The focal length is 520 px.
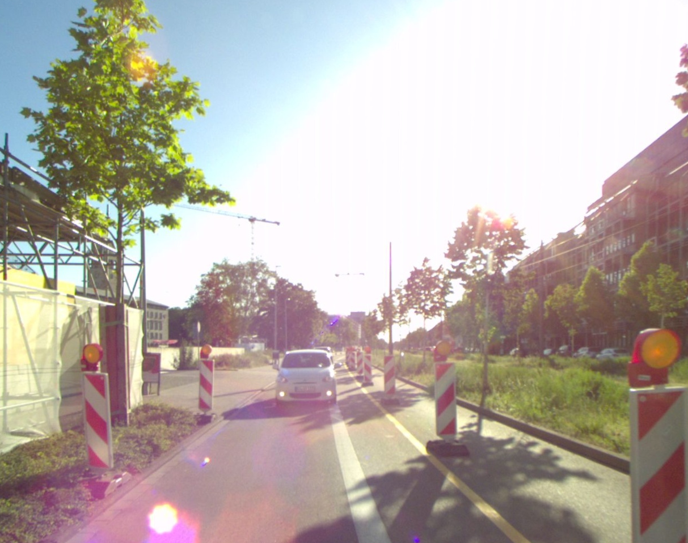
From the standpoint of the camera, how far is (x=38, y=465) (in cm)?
551

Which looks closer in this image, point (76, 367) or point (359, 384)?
point (76, 367)

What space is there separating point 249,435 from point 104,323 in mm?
3389

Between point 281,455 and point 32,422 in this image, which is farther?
point 281,455

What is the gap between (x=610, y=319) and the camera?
55727mm

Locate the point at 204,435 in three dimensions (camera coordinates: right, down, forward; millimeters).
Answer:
(-2633, 3069, 9203)

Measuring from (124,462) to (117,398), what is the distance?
2.97 meters

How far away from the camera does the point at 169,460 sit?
7035 mm

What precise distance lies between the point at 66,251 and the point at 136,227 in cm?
240

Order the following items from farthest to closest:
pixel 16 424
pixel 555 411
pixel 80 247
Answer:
1. pixel 555 411
2. pixel 80 247
3. pixel 16 424

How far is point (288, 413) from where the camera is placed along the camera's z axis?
12.4 metres

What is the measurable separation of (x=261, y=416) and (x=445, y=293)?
49.4ft

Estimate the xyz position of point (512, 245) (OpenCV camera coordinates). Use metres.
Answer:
(5.01, -0.68, 16.28)

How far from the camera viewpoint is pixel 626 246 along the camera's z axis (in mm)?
64101

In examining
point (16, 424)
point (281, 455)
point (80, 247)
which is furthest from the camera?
point (80, 247)

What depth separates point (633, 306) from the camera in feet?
152

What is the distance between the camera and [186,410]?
40.5ft

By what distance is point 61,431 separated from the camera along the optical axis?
725 centimetres

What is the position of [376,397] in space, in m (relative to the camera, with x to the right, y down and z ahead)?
(0.99, 3.93, 15.72)

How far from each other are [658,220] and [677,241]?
577 cm

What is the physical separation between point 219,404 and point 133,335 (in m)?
4.29

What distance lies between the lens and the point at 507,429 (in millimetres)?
9558

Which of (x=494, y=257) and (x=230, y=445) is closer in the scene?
(x=230, y=445)
